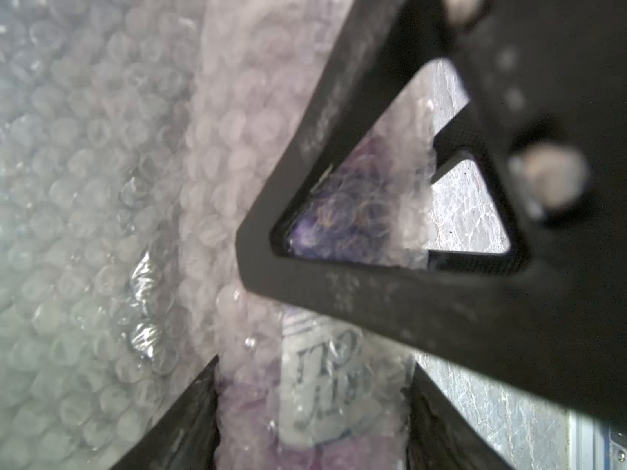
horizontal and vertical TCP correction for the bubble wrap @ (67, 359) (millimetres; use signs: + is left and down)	(81, -11)
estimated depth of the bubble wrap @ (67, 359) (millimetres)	88
